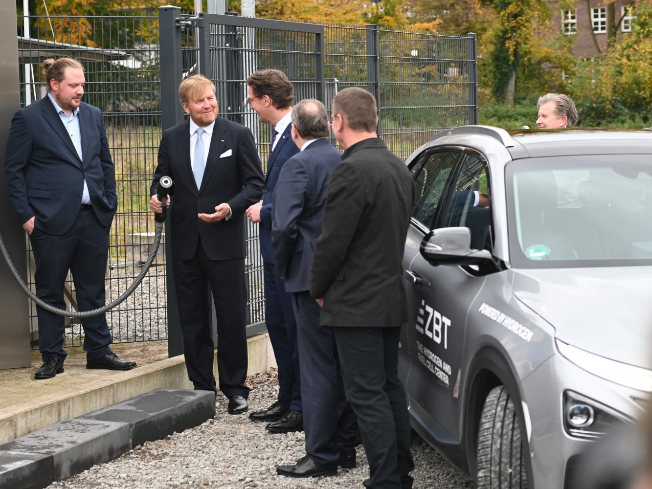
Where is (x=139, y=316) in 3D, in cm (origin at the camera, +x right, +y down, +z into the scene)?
(-170, 66, 807)

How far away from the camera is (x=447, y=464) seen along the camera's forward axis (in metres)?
4.88

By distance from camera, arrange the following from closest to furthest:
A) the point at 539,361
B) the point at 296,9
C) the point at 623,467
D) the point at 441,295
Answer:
the point at 623,467 < the point at 539,361 < the point at 441,295 < the point at 296,9

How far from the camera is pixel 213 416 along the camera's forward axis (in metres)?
5.98

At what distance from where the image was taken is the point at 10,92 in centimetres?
600

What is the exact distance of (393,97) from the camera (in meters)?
9.25

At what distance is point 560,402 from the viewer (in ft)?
9.49

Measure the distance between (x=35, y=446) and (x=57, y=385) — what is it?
1105mm

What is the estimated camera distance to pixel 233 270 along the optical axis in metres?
5.99

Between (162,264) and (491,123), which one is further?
(491,123)

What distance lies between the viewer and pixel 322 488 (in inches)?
181

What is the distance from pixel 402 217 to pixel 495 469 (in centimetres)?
125

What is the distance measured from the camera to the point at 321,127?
4727 millimetres

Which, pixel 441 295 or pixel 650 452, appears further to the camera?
pixel 441 295

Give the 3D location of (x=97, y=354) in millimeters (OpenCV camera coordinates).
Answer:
(-1598, 767, 6196)

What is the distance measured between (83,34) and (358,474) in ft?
14.9

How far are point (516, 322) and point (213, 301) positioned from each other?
3.27 m

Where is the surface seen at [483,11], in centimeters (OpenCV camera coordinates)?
(903, -1332, 5077)

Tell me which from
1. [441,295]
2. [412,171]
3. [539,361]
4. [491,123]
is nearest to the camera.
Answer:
[539,361]

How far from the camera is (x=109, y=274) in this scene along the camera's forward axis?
718 centimetres

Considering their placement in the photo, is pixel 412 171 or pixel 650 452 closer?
pixel 650 452

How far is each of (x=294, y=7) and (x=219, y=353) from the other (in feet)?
85.1

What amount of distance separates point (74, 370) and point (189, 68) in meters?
2.32
